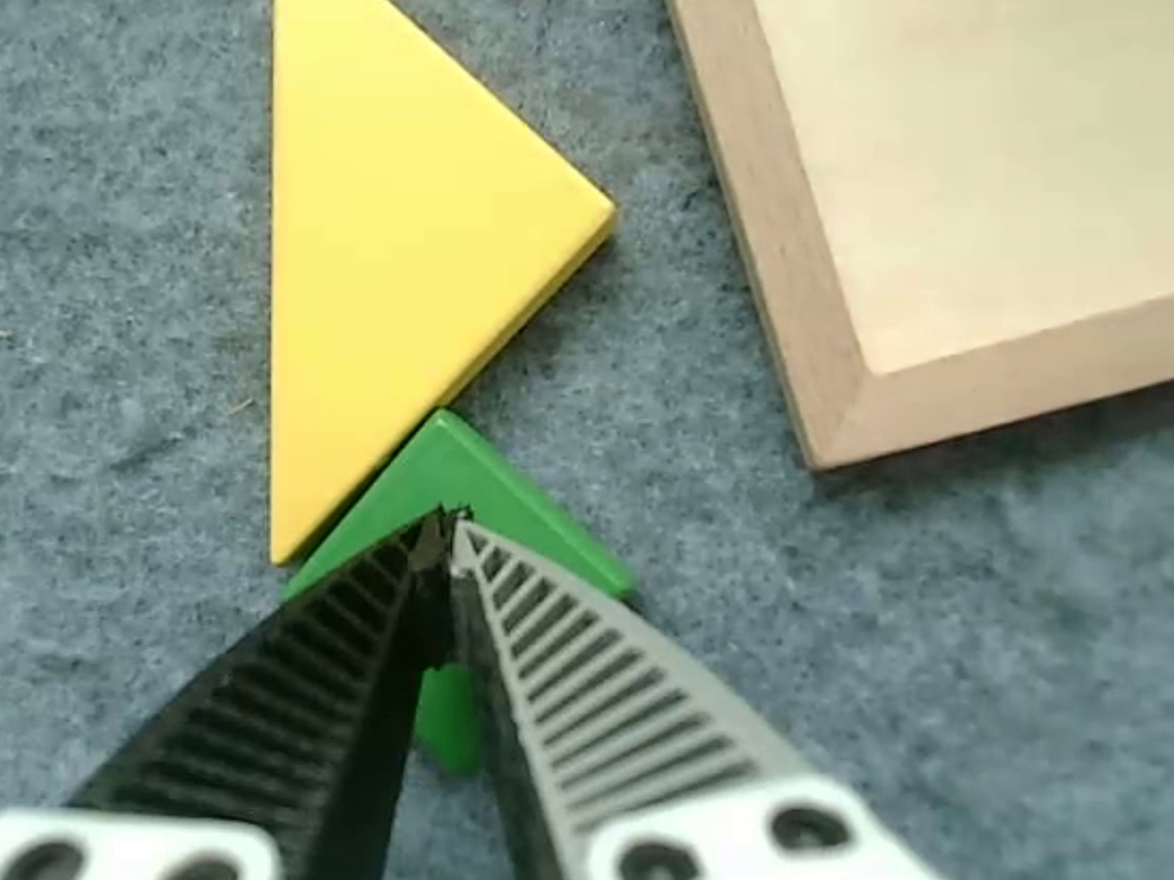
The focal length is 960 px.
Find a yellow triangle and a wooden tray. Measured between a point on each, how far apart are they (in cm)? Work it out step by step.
Yellow triangle: pixel (389, 229), depth ≈ 13.8 cm
Wooden tray: pixel (782, 248), depth ≈ 12.8 cm
Difference across the image ≈ 5.3 cm
Depth difference = 13.8 - 12.8 = 1.0 cm
Distance = √(difference across the image² + depth difference²) = √(5.3² + 1.0²) = 5.4 cm
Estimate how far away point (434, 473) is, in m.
0.134
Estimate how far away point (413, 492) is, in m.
0.134
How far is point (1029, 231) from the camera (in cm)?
12.9
